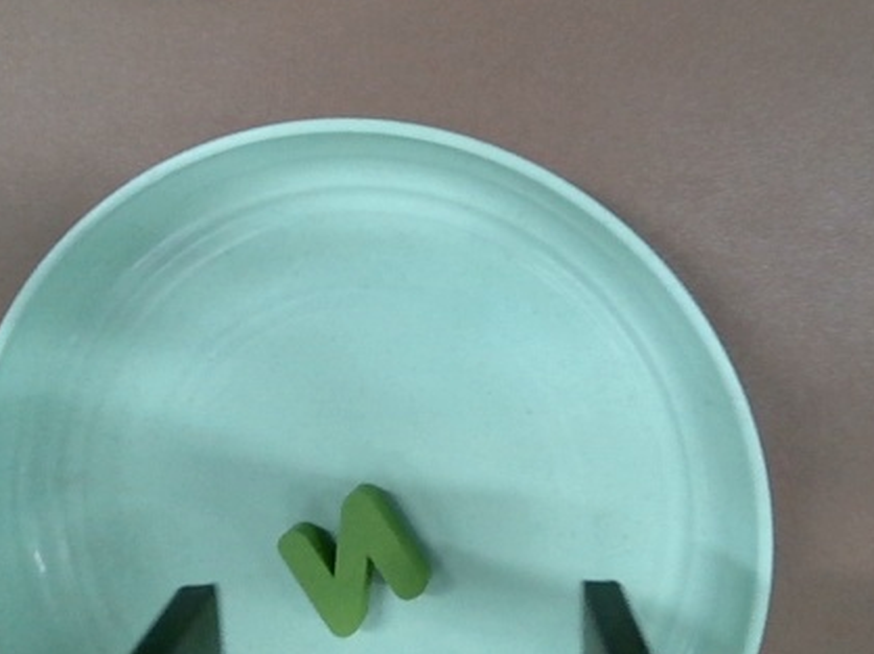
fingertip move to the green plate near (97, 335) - 81 mm to the left; 49 mm up; 52 mm forward
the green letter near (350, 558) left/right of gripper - Left
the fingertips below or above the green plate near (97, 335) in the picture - Below
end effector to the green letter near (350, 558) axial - 43 mm
